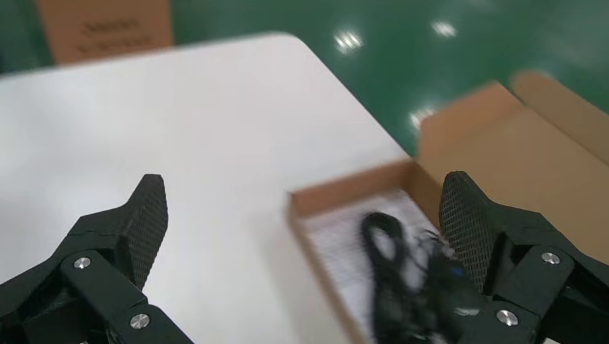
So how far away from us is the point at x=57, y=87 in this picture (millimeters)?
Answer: 709 millimeters
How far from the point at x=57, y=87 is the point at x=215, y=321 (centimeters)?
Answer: 51.3 centimeters
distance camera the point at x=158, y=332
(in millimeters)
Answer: 77 millimeters
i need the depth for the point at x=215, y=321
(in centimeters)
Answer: 44.7 centimeters
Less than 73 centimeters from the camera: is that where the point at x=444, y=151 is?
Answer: yep
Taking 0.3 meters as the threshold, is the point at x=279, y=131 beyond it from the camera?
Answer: yep
